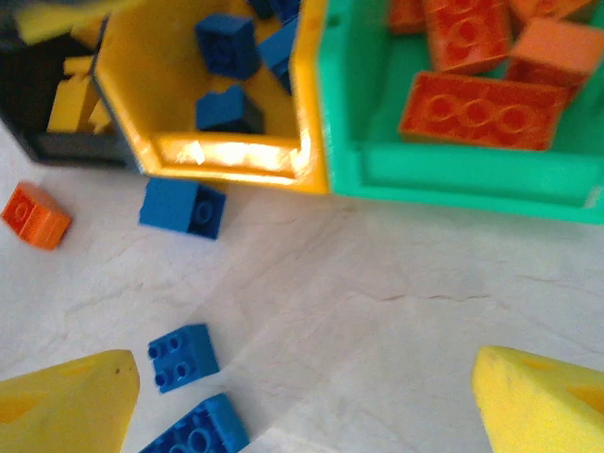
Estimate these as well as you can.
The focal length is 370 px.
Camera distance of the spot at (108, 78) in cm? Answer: I'd say 19 cm.
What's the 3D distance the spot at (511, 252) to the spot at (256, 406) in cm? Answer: The distance is about 16 cm.
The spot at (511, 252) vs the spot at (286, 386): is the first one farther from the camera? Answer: no
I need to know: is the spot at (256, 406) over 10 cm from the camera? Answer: yes
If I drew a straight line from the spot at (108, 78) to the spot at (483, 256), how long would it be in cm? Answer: ~21 cm
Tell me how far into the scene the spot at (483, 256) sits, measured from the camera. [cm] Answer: The depth is 18 cm.
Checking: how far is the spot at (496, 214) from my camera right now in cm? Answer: Its depth is about 18 cm.
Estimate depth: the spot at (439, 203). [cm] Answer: Its depth is about 17 cm.
